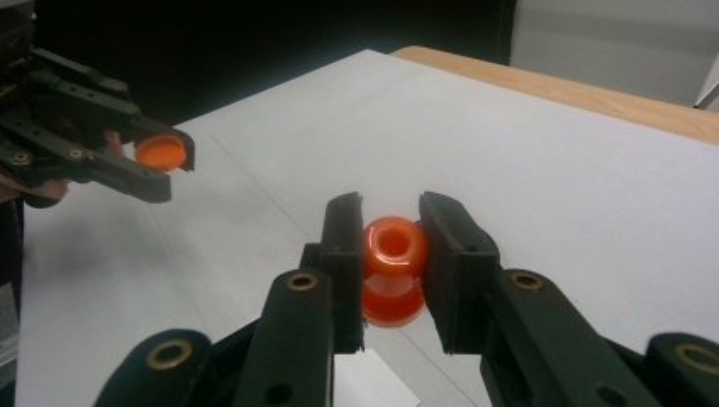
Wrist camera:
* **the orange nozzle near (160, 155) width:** 2.7 cm
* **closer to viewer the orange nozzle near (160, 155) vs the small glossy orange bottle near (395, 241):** the small glossy orange bottle
